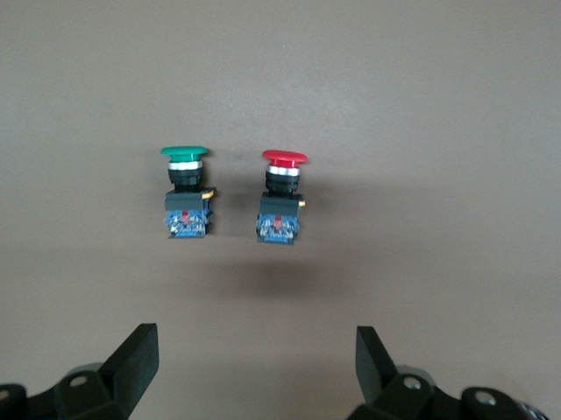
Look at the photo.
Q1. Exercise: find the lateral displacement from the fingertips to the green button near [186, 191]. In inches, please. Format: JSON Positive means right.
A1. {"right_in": -2.8}

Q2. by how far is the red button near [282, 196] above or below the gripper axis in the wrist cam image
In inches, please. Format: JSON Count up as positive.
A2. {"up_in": 2.3}

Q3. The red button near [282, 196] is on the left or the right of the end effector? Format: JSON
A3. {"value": "right"}

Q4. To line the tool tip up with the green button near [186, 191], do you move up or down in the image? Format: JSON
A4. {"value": "up"}

